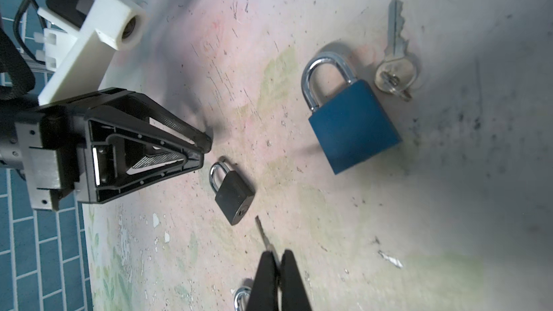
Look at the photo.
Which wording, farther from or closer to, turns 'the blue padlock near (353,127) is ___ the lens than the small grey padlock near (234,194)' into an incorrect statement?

farther from

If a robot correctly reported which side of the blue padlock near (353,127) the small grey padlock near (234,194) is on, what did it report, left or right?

left

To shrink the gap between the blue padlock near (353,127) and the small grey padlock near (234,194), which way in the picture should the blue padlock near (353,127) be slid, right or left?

left

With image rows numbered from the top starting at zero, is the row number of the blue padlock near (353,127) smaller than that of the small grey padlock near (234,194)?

yes

